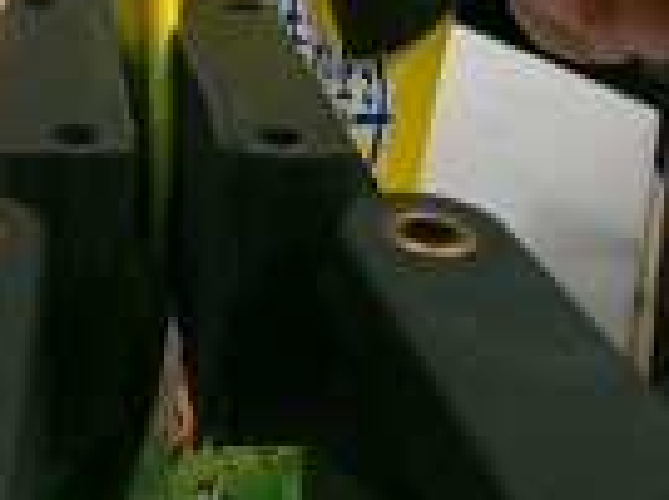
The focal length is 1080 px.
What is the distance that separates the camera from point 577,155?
0.469m

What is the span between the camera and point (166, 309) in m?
0.093

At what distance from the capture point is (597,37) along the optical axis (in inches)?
9.67

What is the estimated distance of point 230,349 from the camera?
0.274 ft

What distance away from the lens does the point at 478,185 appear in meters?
0.430

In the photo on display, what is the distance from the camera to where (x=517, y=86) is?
1.622 feet

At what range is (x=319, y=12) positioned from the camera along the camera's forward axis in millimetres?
171

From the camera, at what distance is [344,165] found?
0.262ft
